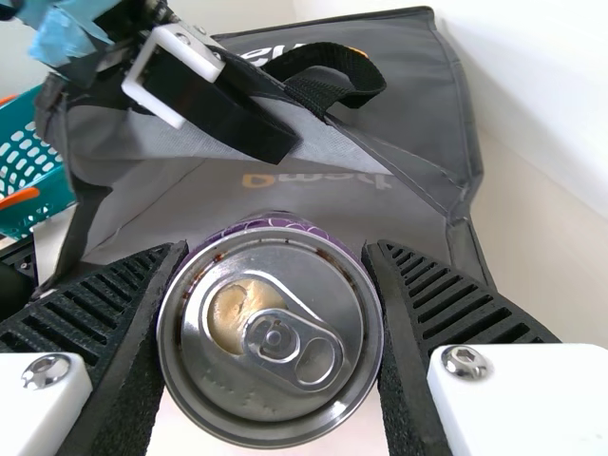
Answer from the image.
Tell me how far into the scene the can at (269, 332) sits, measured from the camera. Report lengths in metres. 0.089 metres
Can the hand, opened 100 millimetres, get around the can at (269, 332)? Yes
